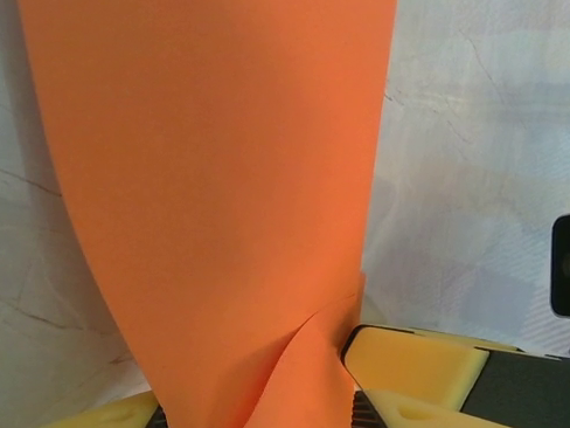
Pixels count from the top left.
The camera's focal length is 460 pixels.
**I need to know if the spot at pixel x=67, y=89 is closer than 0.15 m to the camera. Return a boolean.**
true

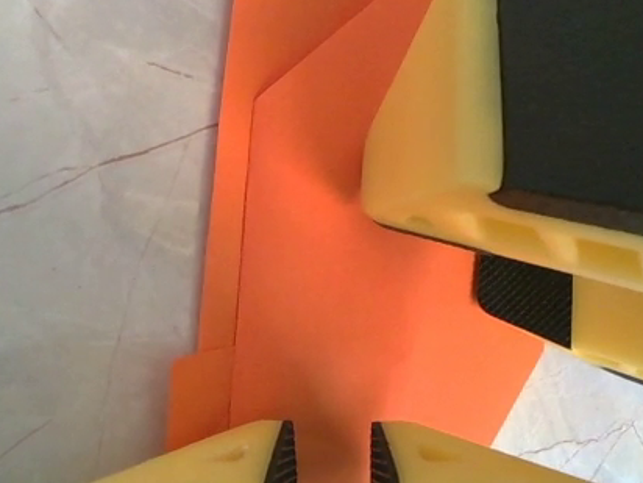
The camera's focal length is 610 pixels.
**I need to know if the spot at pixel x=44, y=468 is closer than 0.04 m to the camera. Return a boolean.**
false

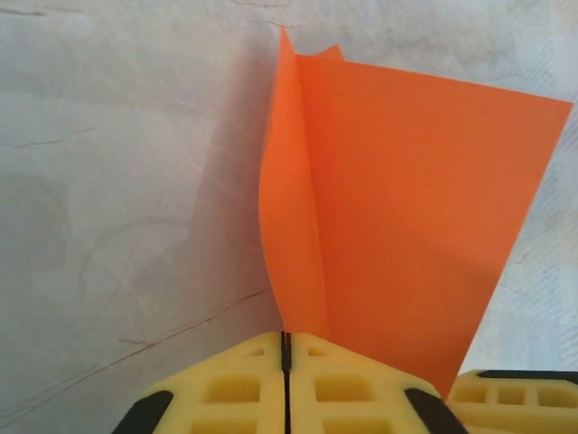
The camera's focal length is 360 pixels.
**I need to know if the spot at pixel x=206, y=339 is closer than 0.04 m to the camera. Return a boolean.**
false

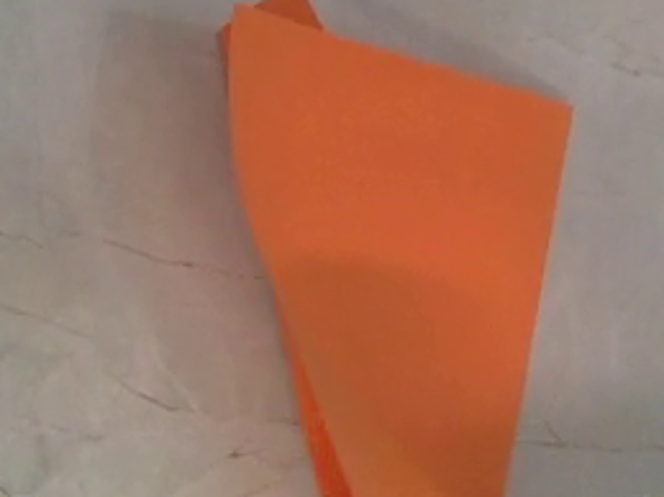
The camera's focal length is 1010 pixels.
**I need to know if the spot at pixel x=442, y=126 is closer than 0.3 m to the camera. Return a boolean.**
true

